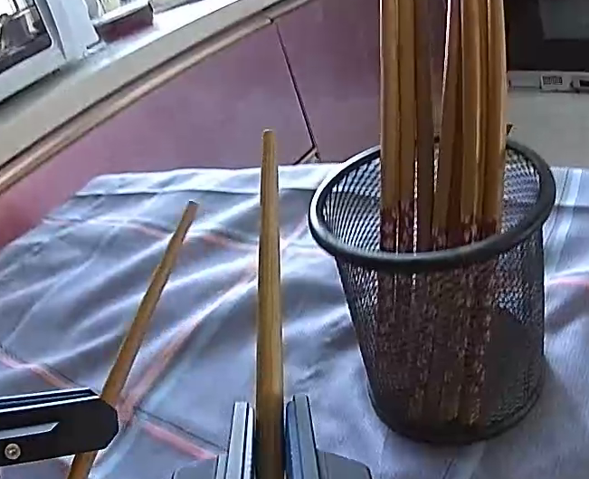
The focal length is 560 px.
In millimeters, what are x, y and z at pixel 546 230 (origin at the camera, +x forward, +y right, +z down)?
(293, 144, -7)

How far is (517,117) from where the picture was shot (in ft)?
6.78

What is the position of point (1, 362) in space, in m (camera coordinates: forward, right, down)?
(0.339, -0.203, 0.083)

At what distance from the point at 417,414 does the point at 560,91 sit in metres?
2.36

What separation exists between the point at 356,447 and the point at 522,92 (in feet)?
7.69

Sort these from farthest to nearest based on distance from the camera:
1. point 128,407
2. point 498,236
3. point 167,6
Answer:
point 167,6 > point 128,407 > point 498,236

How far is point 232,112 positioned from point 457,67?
31.68 inches

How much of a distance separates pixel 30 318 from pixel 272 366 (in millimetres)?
314

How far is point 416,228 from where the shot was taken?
21.6 centimetres

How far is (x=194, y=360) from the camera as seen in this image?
289 mm

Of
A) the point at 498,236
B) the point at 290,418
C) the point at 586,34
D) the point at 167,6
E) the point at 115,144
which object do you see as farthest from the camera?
the point at 586,34

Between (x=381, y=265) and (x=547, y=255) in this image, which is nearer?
(x=381, y=265)

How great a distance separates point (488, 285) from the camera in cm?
16.7

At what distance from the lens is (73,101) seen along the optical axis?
2.334ft

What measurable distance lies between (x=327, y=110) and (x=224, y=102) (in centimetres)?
35.7

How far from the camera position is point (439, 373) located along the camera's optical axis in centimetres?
19.1

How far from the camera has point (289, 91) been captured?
3.682ft

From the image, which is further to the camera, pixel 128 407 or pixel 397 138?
pixel 128 407

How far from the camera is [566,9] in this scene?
1.94 m

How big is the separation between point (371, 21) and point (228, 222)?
47.13 inches

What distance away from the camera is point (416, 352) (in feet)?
0.62

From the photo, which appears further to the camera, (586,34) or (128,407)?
(586,34)

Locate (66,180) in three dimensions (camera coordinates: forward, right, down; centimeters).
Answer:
(71.4, -31.1, -8.4)
